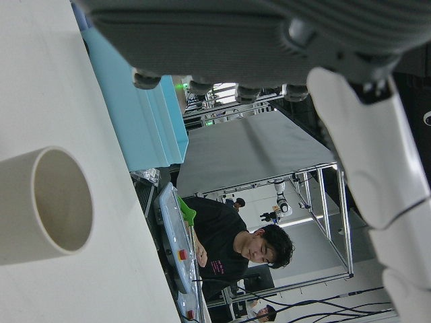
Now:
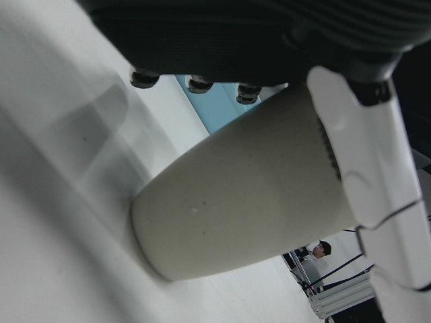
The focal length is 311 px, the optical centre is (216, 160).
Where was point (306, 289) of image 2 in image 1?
out of view
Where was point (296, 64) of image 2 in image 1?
on the gripper
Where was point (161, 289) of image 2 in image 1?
out of view
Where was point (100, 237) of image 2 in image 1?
out of view
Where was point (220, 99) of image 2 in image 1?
[144, 143]
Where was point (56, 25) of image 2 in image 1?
out of view
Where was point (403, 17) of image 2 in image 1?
on the gripper
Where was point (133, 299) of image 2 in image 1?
out of view
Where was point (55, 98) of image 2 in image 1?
out of view
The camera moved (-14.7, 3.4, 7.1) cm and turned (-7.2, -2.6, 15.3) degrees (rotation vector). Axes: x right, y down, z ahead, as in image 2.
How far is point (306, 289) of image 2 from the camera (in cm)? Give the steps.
Same point in image 1: out of view, so can't triangulate
Estimated depth: about 87.9 cm
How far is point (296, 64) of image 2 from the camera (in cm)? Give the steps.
Same point in image 1: it moves with the camera, so can't triangulate
Estimated depth: about 8.7 cm
